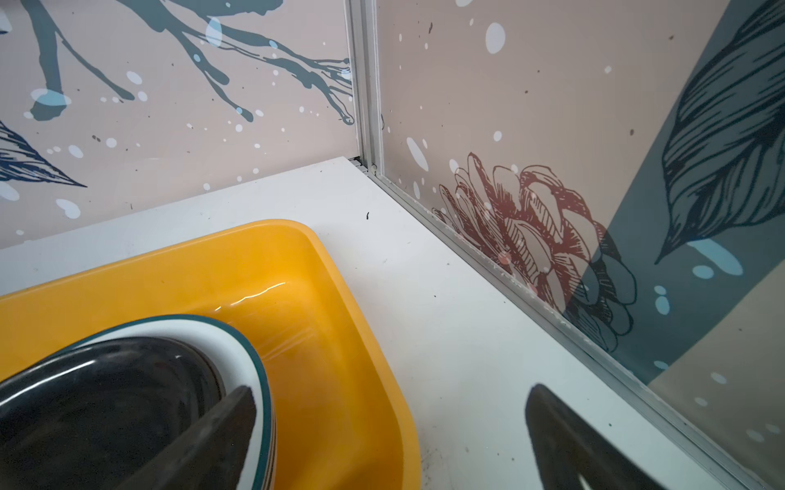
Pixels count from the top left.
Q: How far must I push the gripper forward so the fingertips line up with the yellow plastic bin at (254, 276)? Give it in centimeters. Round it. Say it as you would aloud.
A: Sixteen centimetres
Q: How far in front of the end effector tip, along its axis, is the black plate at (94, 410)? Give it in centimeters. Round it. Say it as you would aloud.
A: Four centimetres
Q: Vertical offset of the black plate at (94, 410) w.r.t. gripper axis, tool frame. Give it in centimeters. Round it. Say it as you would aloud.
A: Six centimetres down
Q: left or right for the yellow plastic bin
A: Left
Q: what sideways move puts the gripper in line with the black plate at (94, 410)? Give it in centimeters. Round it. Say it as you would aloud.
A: Seventeen centimetres to the left
